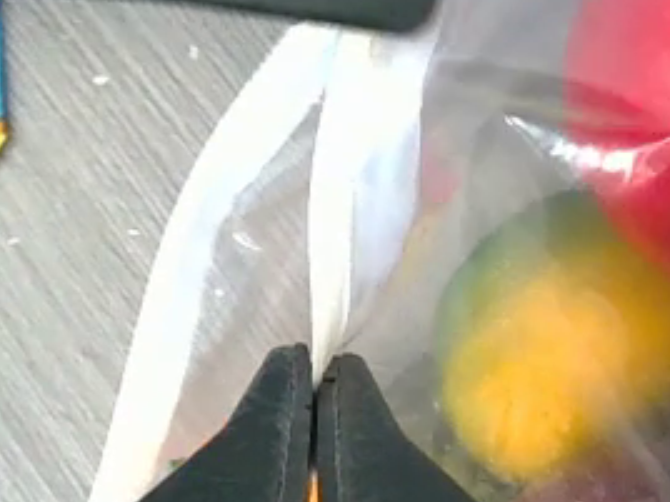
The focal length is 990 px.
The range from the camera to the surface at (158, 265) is 30.9 centimeters.
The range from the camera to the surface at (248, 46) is 29.7 centimeters.
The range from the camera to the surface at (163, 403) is 31.0 centimeters.
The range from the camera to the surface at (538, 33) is 27.6 centimeters.
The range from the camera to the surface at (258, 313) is 30.0 centimeters.
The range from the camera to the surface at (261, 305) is 30.0 centimeters.
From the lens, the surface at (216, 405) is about 30.6 centimeters away.
